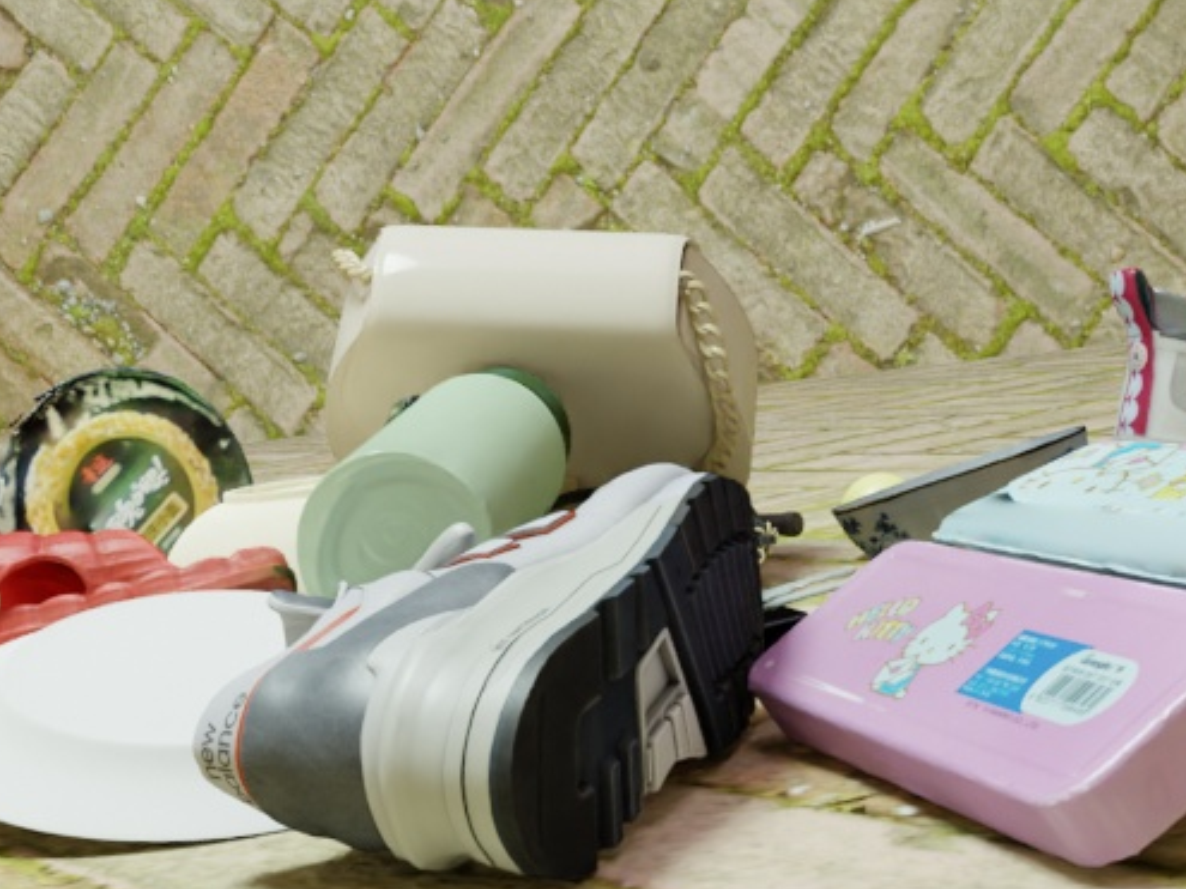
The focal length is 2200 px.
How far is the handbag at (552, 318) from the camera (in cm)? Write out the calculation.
Opposite edges: (331, 358), (759, 375)
Actual span across the view ~ 21.3 cm
Apparent span = sqrt((759 - 331)**2 + (375 - 358)**2) = 428 px
Depth = focal length * actual span / apparent span = 2200 * 21.3 / 428 = 109.5 cm
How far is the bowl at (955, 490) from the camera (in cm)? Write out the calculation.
Opposite edges: (840, 528), (1087, 443)
Actual span across the view ~ 11.2 cm
Apparent span = sqrt((1087 - 840)**2 + (528 - 443)**2) = 261 px
Depth = focal length * actual span / apparent span = 2200 * 11.2 / 261 = 94.4 cm
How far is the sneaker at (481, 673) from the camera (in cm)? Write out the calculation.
Opposite edges: (305, 835), (739, 483)
Actual span across the view ~ 16.3 cm
Apparent span = sqrt((739 - 305)**2 + (835 - 483)**2) = 559 px
Depth = focal length * actual span / apparent span = 2200 * 16.3 / 559 = 64.2 cm
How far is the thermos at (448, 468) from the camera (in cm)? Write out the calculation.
Opposite edges: (296, 529), (569, 428)
Actual span across the view ~ 12.1 cm
Apparent span = sqrt((569 - 296)**2 + (529 - 428)**2) = 291 px
Depth = focal length * actual span / apparent span = 2200 * 12.1 / 291 = 91.5 cm
